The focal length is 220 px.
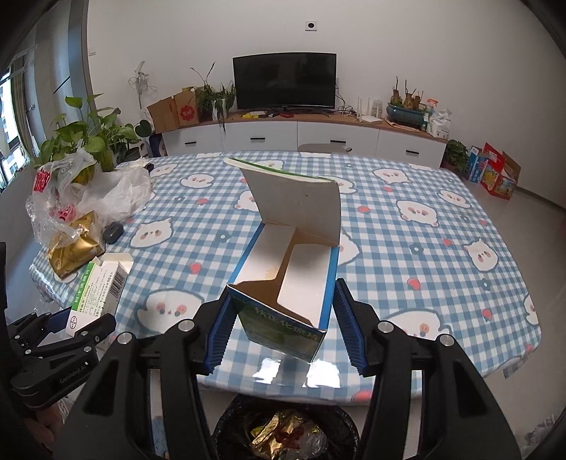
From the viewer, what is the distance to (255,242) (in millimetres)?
112

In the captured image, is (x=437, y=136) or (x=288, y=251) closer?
(x=288, y=251)

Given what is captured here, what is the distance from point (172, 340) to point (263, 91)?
5.438 feet

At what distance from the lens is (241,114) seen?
1445mm

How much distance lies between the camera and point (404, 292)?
0.917ft

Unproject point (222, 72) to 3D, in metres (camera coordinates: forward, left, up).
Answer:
(1.308, 0.514, 1.228)

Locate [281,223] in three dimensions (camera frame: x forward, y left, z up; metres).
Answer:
(0.118, 0.004, 0.004)

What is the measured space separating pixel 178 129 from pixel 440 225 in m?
1.784

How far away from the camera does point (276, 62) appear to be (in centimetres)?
117.5

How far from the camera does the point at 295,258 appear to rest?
0.342 ft

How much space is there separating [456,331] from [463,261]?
152mm

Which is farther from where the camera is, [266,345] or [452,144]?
[452,144]

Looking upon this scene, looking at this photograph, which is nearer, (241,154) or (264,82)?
(241,154)

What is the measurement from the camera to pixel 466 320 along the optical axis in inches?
8.96

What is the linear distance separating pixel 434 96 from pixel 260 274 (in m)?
1.922

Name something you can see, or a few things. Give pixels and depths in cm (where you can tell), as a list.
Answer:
- open blue box (287, 283): 9.5 cm
- bin (283, 430)
- table (442, 255): 32.5 cm

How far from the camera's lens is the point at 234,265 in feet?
1.071

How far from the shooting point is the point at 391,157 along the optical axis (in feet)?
4.663
